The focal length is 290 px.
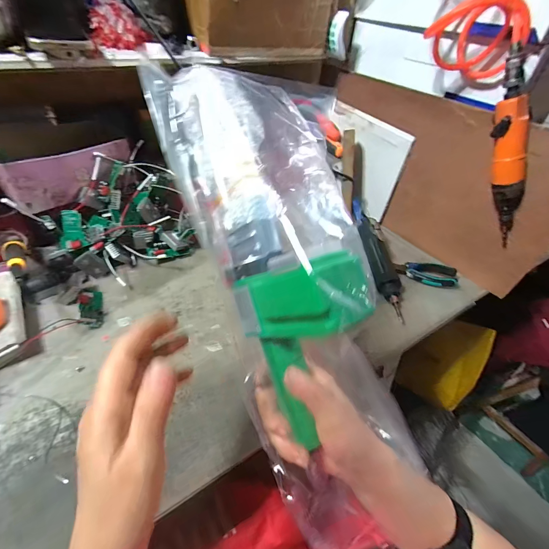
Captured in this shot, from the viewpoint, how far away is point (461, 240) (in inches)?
21.47

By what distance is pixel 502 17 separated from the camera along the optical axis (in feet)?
1.223

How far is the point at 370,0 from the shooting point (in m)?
0.543

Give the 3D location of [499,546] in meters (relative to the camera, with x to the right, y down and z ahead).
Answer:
(0.209, 0.253, 0.271)

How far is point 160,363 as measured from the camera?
0.179m

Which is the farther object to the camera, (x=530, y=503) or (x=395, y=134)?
(x=530, y=503)

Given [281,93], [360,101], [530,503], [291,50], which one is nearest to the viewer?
[281,93]

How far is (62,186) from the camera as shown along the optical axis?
506 millimetres

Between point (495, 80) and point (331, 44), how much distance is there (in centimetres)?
31.1

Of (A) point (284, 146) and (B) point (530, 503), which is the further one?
(B) point (530, 503)

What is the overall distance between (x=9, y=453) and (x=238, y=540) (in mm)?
322

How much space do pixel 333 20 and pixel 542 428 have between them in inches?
63.04

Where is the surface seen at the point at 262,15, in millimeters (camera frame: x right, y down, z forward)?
(-19, -430, 484)

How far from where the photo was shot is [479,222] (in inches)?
19.40

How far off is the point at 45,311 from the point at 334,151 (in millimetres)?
644

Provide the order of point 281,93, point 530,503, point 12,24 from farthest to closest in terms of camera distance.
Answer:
point 530,503
point 12,24
point 281,93

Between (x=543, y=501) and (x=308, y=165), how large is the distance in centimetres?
142.0

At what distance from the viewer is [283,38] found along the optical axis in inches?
20.47

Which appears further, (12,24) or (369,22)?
(369,22)

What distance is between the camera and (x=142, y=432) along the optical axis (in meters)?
0.164

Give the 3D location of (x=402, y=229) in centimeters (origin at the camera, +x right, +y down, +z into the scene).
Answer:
(28.5, -9.9, 65.0)

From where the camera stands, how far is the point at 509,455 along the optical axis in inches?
41.45

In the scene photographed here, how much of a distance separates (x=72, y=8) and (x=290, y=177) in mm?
541
